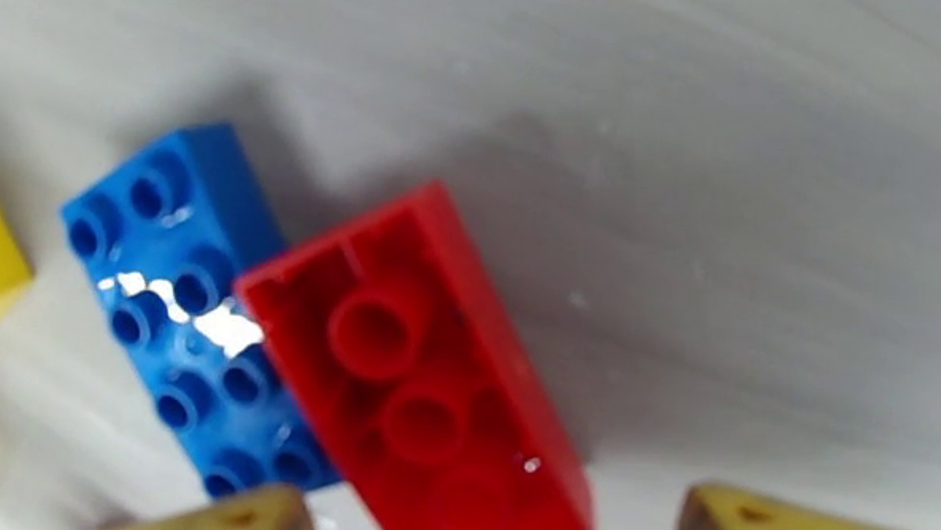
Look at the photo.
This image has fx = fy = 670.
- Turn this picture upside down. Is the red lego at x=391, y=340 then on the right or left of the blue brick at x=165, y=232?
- Left.
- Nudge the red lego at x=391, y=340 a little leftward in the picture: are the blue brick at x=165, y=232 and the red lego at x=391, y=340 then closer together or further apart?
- Closer together.
